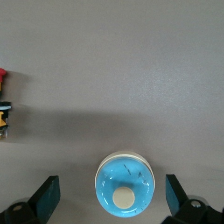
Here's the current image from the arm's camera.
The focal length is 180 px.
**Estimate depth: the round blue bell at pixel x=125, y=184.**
Approx. 6.4 inches

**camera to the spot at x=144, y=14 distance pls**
Approx. 7.4 inches

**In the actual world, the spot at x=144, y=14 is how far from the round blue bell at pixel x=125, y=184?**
Approx. 6.8 inches

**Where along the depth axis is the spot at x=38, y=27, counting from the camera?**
Approx. 7.8 inches

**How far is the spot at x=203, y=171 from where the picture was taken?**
Approx. 7.5 inches

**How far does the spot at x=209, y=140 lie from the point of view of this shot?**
Approx. 7.5 inches

